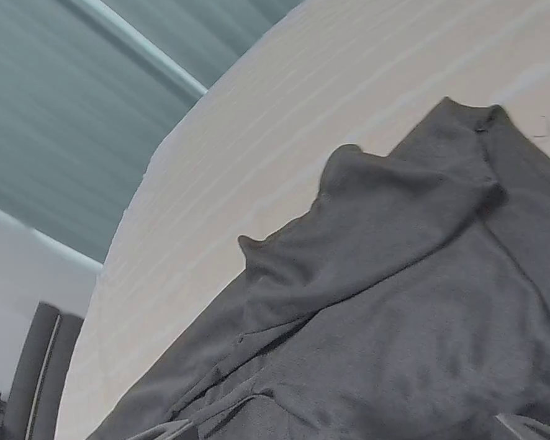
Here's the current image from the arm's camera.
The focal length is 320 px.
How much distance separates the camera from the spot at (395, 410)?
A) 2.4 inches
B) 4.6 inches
B) 4.6 inches
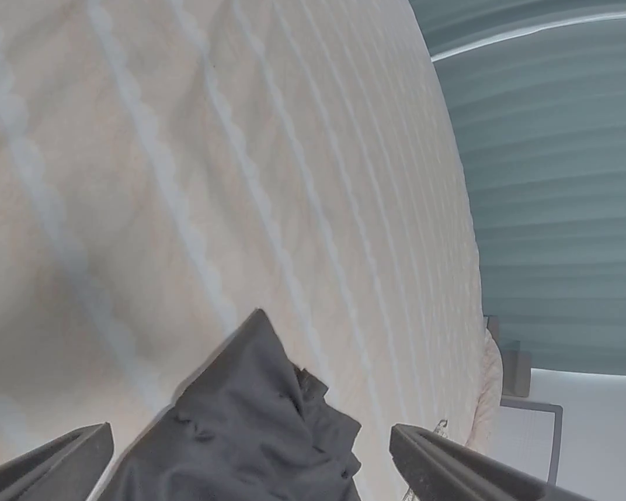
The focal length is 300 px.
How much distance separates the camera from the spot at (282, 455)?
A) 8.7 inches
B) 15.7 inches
A) 8.7 inches
